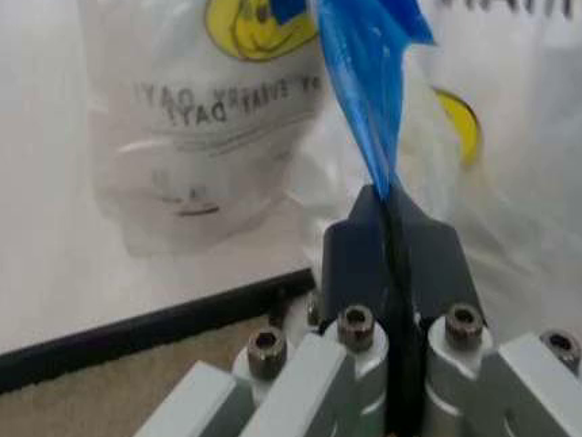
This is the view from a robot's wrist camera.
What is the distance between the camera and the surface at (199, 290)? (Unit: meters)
~0.619 meters.
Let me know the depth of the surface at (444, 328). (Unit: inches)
~3.4 inches.
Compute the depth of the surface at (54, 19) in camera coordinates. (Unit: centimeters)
~39.4 centimeters.
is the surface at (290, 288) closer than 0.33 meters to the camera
No.
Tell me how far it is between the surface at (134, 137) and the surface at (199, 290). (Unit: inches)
~10.2 inches.
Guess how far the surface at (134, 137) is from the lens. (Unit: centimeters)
~39.3 centimeters.
